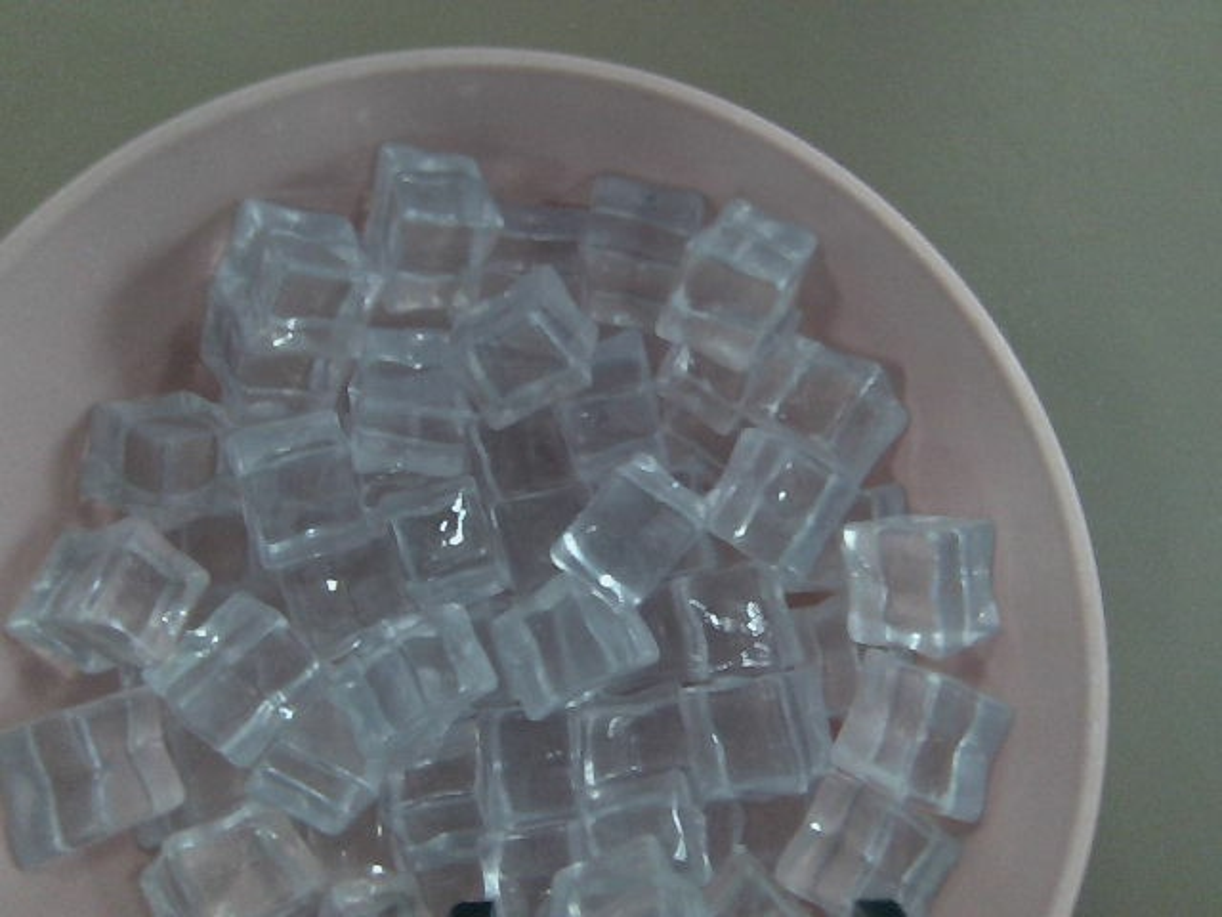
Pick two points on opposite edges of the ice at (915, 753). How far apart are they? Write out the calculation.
Real size: about 2.4 cm
Edges: (899, 797), (945, 675)
Size in pixels = sqrt((945 - 899)^2 + (797 - 675)^2) = 130 px
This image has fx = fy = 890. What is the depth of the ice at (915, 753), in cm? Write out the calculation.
Distance from the camera = focal length * real size / size in pixels = 890 * 2.4 / 130 = 16.4 cm
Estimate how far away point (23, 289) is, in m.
0.140
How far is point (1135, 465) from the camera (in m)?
0.264
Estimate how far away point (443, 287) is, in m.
0.171
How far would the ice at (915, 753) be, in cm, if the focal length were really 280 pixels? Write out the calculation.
Distance from the camera = focal length * real size / size in pixels = 280 * 2.4 / 130 = 5.2 cm
